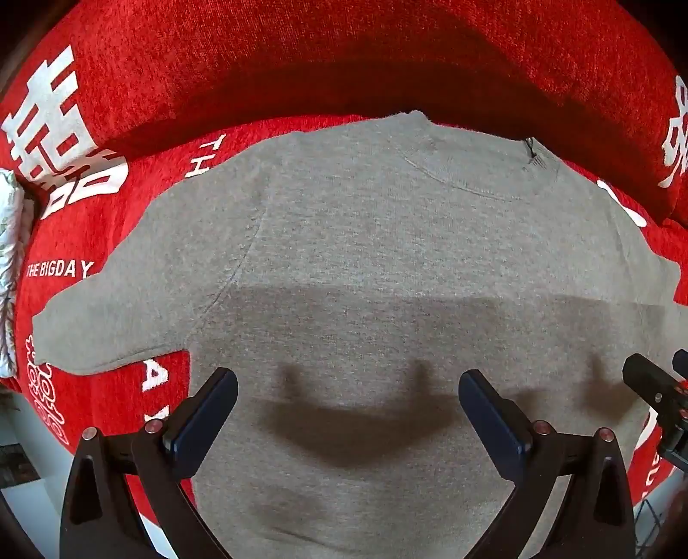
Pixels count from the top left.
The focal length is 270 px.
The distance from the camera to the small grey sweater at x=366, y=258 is 0.13 m.
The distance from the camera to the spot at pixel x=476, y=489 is 0.10 m.
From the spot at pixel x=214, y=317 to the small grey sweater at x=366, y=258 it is 0.09 m.
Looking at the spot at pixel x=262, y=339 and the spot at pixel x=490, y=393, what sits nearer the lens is the spot at pixel x=490, y=393.
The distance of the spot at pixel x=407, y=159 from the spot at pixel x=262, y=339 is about 0.14 m.
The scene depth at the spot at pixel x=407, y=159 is 0.15 m.
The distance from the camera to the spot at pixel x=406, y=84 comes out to 0.14 m.
